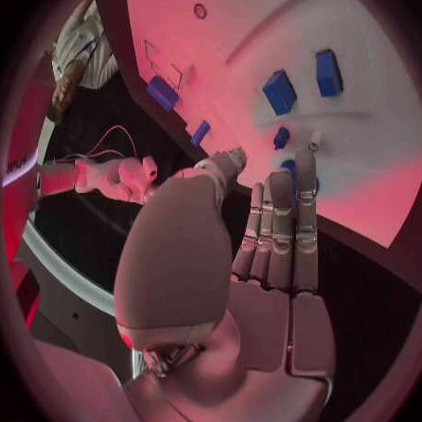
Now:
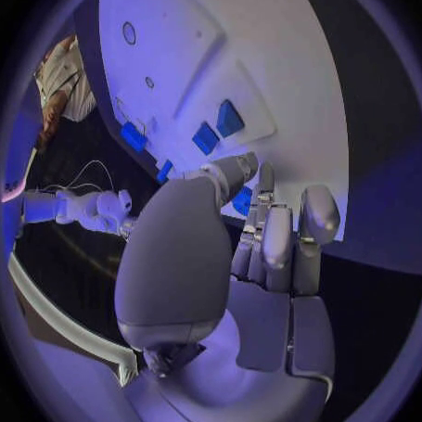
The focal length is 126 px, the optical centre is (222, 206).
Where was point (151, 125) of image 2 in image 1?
[187, 77]
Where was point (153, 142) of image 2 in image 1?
[186, 99]
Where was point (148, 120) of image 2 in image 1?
[186, 68]
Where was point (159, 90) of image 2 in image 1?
[213, 22]
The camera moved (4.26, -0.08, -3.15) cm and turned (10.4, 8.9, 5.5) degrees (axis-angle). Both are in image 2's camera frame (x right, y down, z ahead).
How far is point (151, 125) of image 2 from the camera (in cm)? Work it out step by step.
In image 1: (187, 77)
Lens distortion: too large to triangulate
Estimated depth ≈ 18.2 cm
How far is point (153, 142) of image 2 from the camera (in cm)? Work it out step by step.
In image 1: (186, 99)
Lens distortion: too large to triangulate
Estimated depth ≈ 23.8 cm
